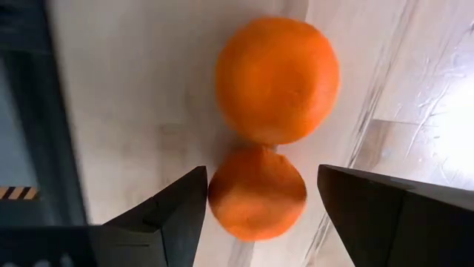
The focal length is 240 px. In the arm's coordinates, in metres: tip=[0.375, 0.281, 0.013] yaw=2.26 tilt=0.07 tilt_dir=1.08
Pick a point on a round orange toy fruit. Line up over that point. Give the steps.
Round orange toy fruit: pixel (257, 188)
Where the gripper would land: (265, 175)
Error right in the picture ≈ -0.005 m
Error up in the picture ≈ 0.004 m
Picture right, in the arm's axes = (cos(yaw), sin(yaw)) = (cos(2.26), sin(2.26)) = (-0.636, 0.772)
Picture up, in the arm's axes = (-sin(yaw), cos(yaw)) = (-0.772, -0.636)
Move = error right × picture right + error up × picture up = -0.005 × (-0.636, 0.772) + 0.004 × (-0.772, -0.636) = (0.000, -0.006) m
New position = tip + move = (0.375, 0.281) + (0.000, -0.006) = (0.375, 0.275) m
Length of the move = √(0.000² + (-0.006)²) = 0.006 m
Lined up before the move (within 0.02 m)? 0.006 < 0.02, so yes
